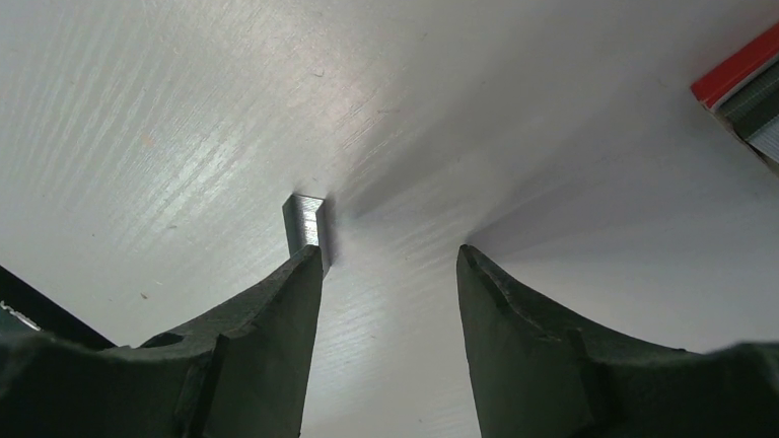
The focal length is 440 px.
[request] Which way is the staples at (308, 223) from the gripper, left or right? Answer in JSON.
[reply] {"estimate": "left"}
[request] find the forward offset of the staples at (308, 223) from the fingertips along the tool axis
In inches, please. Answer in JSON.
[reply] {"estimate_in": 0.6}
